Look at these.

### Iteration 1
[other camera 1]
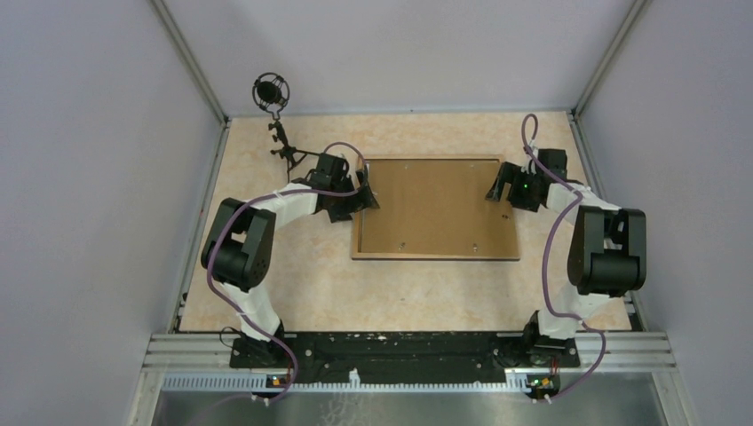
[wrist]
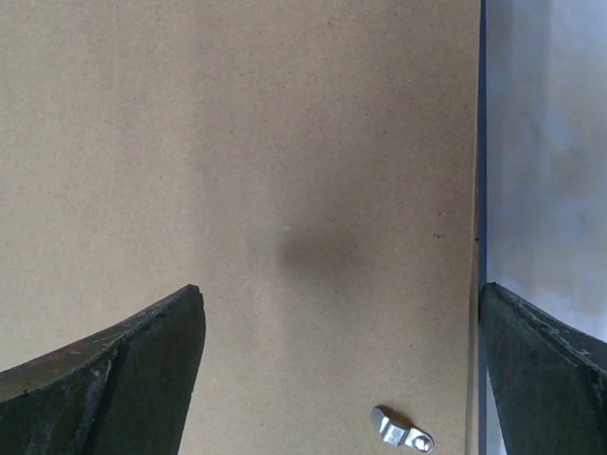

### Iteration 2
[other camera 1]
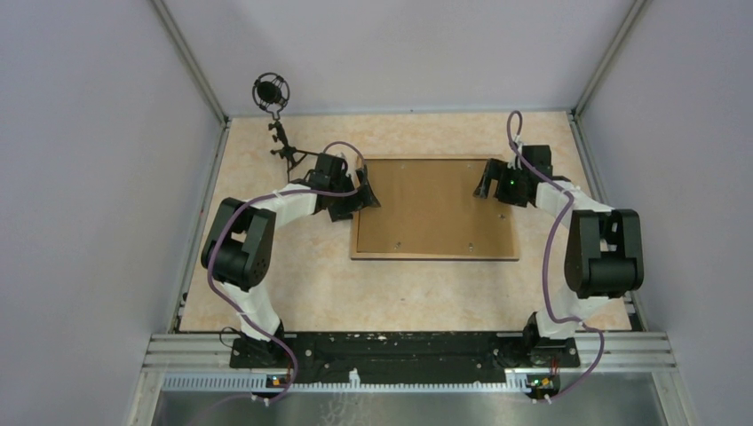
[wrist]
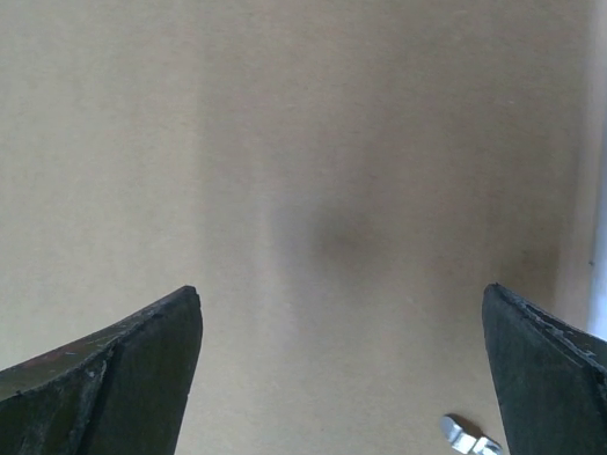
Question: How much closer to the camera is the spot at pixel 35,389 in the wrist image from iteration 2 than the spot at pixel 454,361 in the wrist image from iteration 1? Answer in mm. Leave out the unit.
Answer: 78

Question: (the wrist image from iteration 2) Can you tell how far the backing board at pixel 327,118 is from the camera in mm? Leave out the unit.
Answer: 185

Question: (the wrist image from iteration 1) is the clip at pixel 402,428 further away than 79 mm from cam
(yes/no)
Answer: Yes

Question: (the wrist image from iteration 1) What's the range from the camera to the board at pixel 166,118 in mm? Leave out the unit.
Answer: 196

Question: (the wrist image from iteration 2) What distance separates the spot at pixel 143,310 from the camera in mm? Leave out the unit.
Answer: 122

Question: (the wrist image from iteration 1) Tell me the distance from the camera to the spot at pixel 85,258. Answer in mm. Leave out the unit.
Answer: 228

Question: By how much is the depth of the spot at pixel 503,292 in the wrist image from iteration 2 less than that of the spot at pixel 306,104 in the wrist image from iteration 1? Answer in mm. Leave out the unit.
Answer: 36

